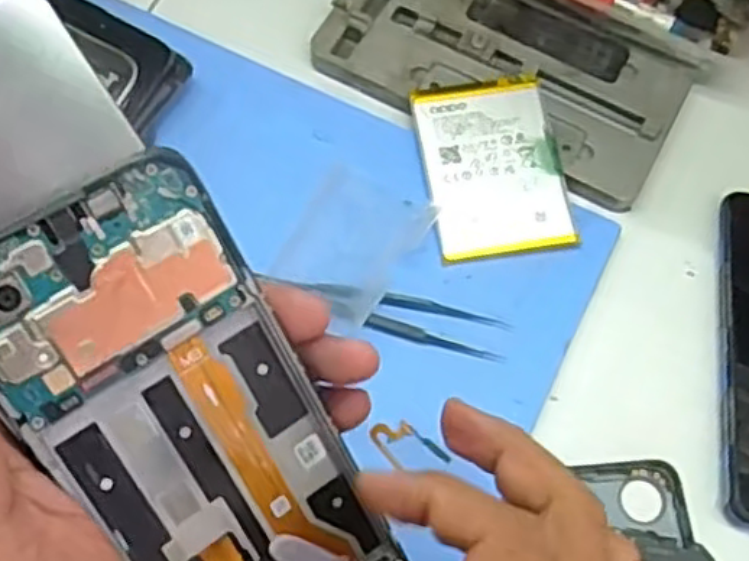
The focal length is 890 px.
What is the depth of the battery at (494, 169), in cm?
42.2
